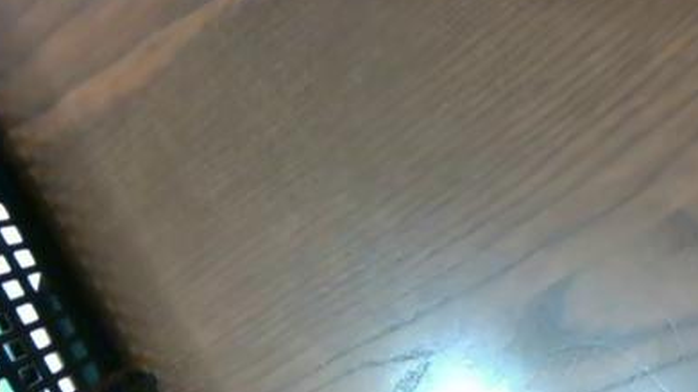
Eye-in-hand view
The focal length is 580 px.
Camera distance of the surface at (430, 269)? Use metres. Somewhere near 0.264 metres.
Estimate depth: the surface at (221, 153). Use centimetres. That's 28.4 centimetres.
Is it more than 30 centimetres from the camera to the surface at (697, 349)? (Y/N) N
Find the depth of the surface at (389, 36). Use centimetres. Maybe 25.8 centimetres.
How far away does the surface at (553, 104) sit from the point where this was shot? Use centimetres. That's 24.2 centimetres.
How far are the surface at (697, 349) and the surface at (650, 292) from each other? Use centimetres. Somewhere around 3.3 centimetres.
